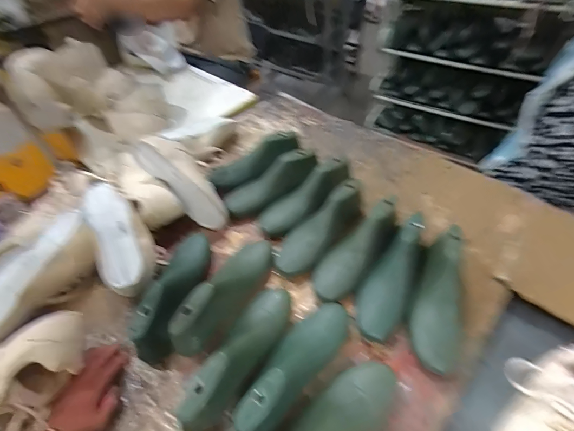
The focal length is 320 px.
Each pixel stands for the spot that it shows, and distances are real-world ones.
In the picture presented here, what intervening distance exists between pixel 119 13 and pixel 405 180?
117.7 centimetres

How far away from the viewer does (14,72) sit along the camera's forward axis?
881 millimetres

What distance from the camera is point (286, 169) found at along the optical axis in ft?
2.354

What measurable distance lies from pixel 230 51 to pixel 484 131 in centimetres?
120.0

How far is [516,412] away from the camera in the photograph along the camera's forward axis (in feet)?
1.478

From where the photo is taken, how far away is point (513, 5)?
0.967 metres

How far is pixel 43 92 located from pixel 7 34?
12.30 inches

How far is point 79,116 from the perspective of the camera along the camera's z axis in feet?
3.049

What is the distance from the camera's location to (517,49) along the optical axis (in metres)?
1.043

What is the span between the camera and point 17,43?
1.018 metres

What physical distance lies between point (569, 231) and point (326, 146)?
577mm

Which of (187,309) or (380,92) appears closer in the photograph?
(187,309)

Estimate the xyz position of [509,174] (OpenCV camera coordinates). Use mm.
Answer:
(623, -115, 888)

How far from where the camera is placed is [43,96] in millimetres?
913

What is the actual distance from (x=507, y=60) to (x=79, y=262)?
1.397 m

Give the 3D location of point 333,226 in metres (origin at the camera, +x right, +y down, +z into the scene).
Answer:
(0.095, 0.022, 0.651)

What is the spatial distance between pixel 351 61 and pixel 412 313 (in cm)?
195.6

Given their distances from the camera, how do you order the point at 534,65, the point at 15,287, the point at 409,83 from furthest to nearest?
the point at 409,83, the point at 534,65, the point at 15,287

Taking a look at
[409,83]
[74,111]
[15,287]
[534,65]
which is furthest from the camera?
[409,83]

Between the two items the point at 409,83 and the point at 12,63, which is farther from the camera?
the point at 409,83

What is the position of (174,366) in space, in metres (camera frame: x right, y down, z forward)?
(-0.190, 0.255, 0.534)

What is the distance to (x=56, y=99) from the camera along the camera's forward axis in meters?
0.902

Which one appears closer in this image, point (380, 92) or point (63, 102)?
point (63, 102)
